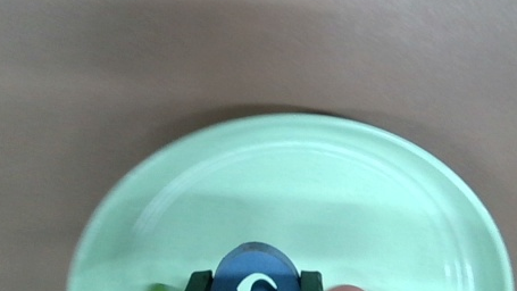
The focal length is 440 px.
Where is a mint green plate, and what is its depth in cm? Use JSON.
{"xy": [364, 209], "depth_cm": 20.5}
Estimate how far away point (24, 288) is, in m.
0.22
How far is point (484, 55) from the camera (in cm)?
19.0
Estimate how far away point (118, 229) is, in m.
0.19
